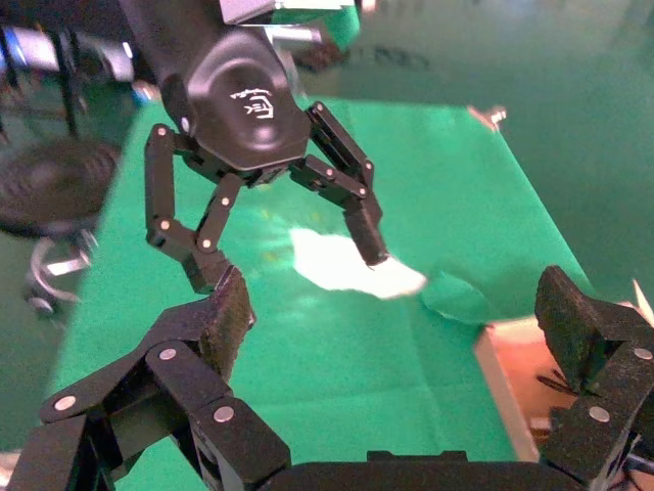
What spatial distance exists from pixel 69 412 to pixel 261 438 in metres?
0.039

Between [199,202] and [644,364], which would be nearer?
[644,364]

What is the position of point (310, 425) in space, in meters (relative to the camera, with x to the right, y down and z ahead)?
(-0.014, 0.157, 0.390)

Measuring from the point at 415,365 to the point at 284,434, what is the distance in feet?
0.467

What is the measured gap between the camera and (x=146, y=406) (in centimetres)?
9.8

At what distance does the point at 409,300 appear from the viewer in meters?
0.502

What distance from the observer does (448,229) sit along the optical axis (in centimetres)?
58.9

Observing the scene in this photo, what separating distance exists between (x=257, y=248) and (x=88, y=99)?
209.8 cm

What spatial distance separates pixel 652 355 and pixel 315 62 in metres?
2.825

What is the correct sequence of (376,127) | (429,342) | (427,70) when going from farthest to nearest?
(427,70) > (376,127) > (429,342)

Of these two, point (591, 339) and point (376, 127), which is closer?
point (591, 339)

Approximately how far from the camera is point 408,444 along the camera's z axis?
0.383 metres

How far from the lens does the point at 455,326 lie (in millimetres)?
476

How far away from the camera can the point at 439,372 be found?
435 mm

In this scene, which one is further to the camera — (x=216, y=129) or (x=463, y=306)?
(x=463, y=306)

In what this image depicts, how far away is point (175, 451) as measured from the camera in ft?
1.214

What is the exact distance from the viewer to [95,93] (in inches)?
88.79

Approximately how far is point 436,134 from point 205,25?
1.894 ft

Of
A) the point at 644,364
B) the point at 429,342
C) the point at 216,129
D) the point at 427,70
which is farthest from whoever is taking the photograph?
the point at 427,70

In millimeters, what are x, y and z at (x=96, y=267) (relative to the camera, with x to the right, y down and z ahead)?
(-251, 24, 506)

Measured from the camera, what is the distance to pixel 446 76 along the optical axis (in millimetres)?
2707

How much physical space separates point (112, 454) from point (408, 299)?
43.1cm

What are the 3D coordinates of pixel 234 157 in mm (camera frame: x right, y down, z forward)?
(-48, -46, 239)
